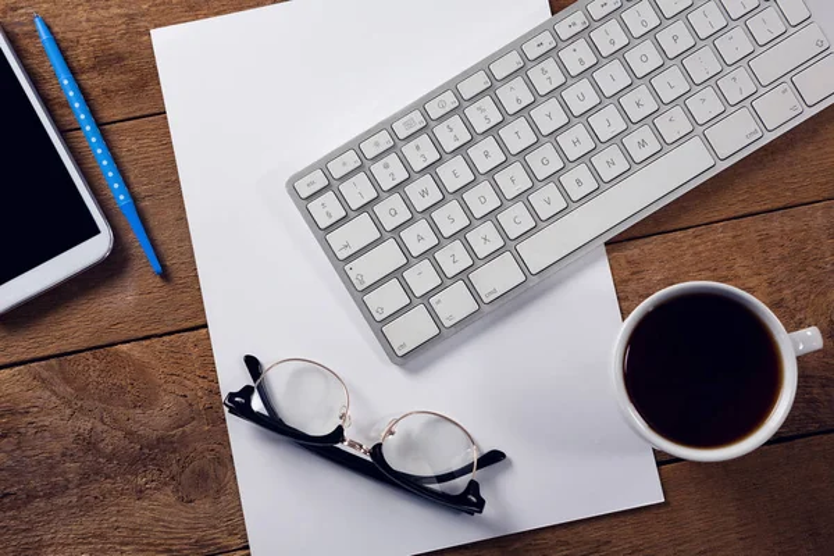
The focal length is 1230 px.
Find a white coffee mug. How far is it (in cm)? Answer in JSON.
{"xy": [787, 366], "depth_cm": 59.4}
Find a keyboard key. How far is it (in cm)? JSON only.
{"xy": [615, 205], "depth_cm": 63.4}
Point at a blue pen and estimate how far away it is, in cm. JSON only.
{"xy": [96, 142], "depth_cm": 64.9}
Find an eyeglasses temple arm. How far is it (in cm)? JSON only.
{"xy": [459, 471], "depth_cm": 64.8}
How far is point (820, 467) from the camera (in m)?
0.65
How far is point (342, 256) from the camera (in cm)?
63.1
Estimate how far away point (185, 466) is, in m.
0.65
